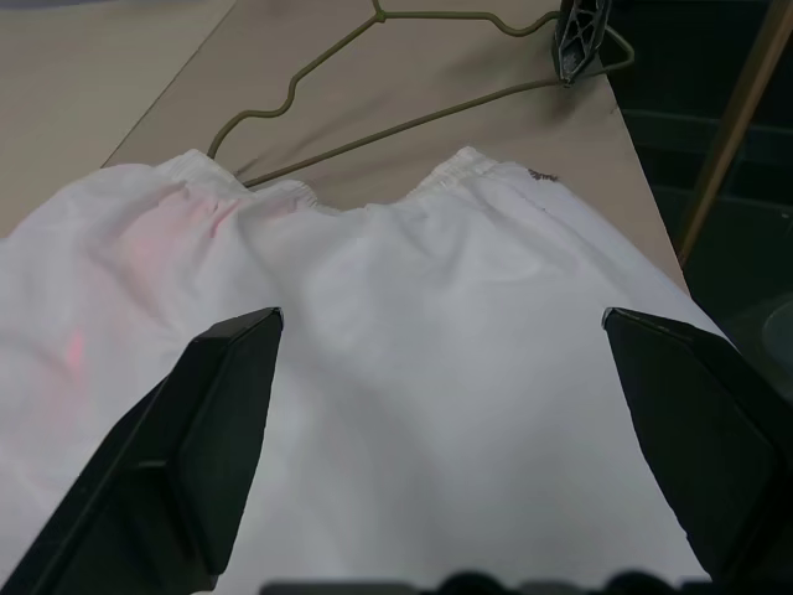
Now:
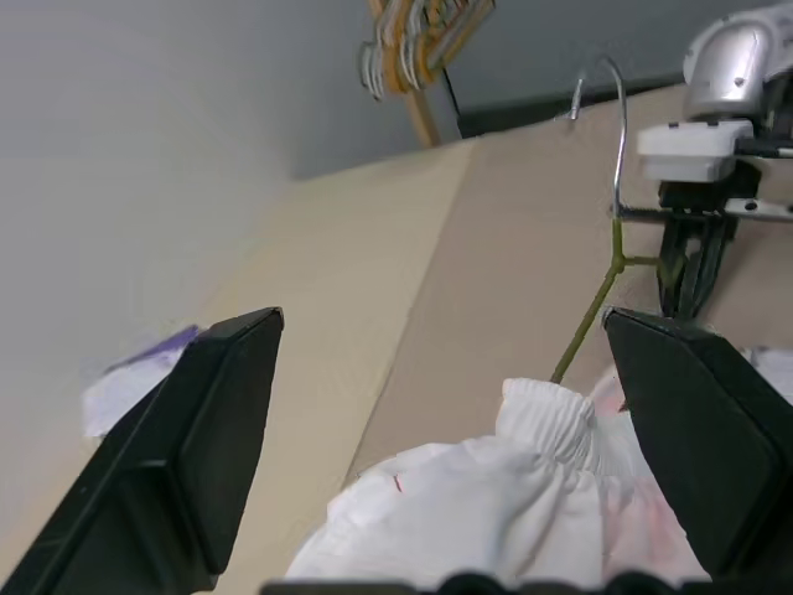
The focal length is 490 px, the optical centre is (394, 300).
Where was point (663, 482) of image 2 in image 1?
on the gripper
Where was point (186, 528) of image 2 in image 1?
on the gripper
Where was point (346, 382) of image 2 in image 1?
out of view
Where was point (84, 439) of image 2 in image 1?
out of view
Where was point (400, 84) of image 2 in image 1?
out of view
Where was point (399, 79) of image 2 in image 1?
out of view
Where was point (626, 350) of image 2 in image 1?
on the gripper
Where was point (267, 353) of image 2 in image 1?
on the gripper
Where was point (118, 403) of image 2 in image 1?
out of view
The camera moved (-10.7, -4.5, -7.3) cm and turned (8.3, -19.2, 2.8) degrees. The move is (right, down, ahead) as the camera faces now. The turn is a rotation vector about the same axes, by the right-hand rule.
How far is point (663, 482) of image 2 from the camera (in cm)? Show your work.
In image 1: it moves with the camera, so can't triangulate
Estimated depth ≈ 8.4 cm
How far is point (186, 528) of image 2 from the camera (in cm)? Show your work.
In image 1: it moves with the camera, so can't triangulate
Estimated depth ≈ 6.5 cm
